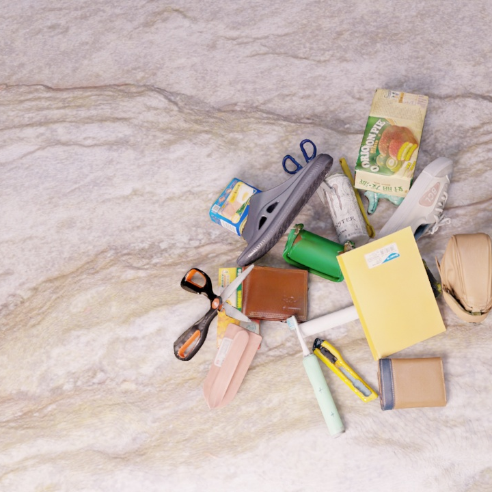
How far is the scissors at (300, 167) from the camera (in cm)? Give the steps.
Opposite edges: (283, 158), (323, 201)
Actual span across the view: about 11.7 cm
Span in the image = sqrt((323 - 283)^2 + (201 - 158)^2) = 59 px
Focal length: about 630 px
Distance from the camera = focal length * actual span / span in the image = 630 * 11.7 / 59 = 124.9 cm
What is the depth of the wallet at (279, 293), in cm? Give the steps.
Opposite edges: (242, 293), (307, 293)
Actual span across the view: about 12.0 cm
Span in the image = 307 - 242 = 65 px
Distance from the camera = focal length * actual span / span in the image = 630 * 12.0 / 65 = 116.3 cm
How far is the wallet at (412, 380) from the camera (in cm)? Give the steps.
Opposite edges: (379, 383), (444, 383)
Actual span across the view: about 11.5 cm
Span in the image = 444 - 379 = 65 px
Distance from the camera = focal length * actual span / span in the image = 630 * 11.5 / 65 = 111.5 cm
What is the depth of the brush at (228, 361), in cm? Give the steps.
Opposite edges: (245, 328), (212, 408)
Actual span across the view: about 14.9 cm
Span in the image = sqrt((245 - 212)^2 + (408 - 328)^2) = 87 px
Distance from the camera = focal length * actual span / span in the image = 630 * 14.9 / 87 = 107.9 cm
